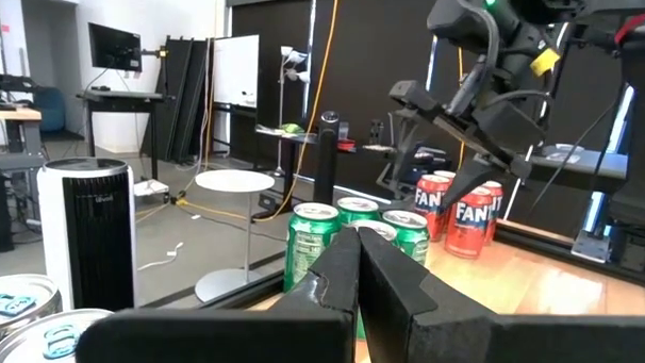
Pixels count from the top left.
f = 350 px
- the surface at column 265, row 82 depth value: 14 ft
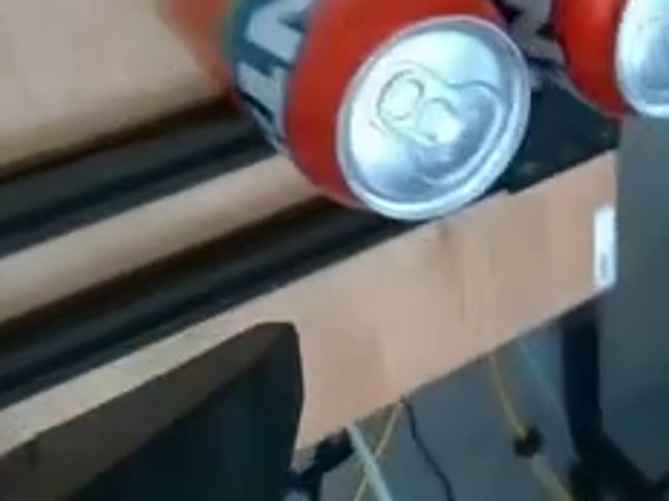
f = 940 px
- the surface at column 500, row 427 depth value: 6 ft
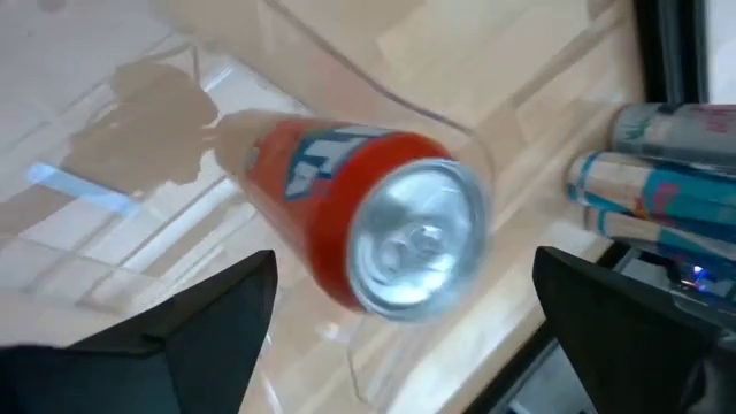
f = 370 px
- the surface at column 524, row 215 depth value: 1 ft
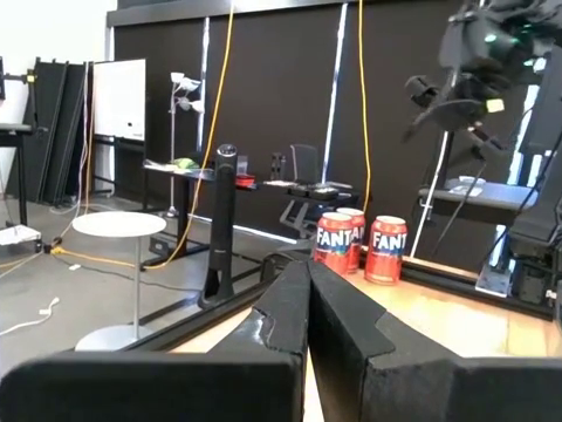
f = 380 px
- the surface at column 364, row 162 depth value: 10 ft
